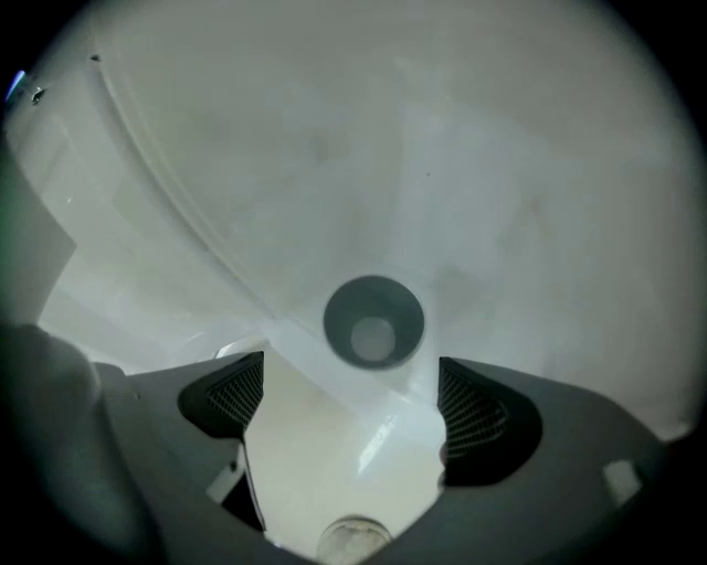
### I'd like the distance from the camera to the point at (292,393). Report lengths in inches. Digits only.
8.6

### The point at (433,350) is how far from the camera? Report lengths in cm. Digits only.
21.3

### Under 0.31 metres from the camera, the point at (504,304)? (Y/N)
Y

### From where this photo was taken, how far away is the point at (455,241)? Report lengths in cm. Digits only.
22.2

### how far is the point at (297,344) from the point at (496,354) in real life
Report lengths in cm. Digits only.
29.8

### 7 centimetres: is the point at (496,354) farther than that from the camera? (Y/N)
Y

